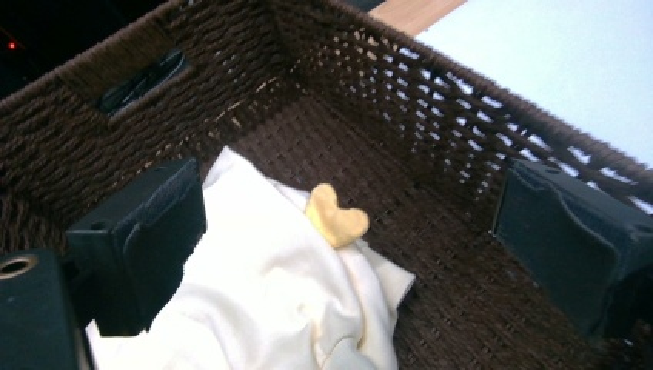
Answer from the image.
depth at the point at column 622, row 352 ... 18cm
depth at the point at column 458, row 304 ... 21cm
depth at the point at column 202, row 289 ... 20cm
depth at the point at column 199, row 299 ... 19cm
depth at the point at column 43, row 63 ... 138cm
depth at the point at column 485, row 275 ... 21cm
